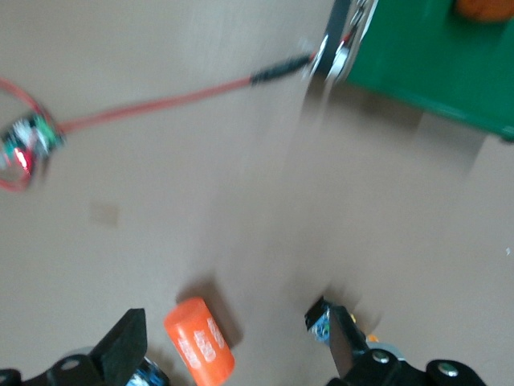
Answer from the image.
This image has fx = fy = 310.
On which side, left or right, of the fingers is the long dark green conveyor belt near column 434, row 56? Right
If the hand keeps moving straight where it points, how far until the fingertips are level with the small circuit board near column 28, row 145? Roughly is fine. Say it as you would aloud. Fourteen centimetres
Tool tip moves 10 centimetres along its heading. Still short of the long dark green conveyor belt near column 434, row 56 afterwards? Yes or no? No
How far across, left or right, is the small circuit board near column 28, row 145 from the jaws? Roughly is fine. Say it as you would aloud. Twenty-one centimetres left
